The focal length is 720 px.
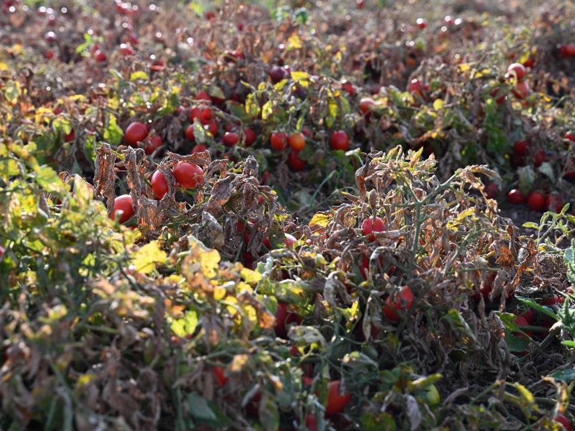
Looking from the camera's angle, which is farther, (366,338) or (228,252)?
(228,252)

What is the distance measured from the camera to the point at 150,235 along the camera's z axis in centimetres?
217

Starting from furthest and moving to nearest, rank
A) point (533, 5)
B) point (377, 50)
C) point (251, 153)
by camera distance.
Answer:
point (533, 5) → point (377, 50) → point (251, 153)

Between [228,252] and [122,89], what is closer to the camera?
[228,252]

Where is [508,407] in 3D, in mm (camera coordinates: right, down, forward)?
(615, 534, 2001)

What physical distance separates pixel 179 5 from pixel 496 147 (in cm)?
435

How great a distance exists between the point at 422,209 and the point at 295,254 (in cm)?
37

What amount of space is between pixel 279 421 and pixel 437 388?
1.63ft

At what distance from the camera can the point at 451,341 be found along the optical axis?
1968mm

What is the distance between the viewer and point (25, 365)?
1390 mm

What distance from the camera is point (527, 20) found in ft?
19.5

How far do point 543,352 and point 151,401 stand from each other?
124 cm

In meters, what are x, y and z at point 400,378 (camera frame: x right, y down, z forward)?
(0.28, 0.40, 1.77)

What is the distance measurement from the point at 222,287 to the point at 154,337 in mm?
195

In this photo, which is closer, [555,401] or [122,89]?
[555,401]

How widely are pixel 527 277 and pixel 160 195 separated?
1230 mm

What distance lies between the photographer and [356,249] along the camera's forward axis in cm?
196

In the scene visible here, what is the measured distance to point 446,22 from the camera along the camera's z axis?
6039 mm

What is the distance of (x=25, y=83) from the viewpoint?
3664 mm

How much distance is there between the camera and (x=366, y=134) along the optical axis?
3.47m

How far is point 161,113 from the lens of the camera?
10.6 ft

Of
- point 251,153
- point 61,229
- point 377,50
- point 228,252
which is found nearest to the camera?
point 61,229

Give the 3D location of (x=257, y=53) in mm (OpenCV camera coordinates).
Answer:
(-155, -848, 3774)
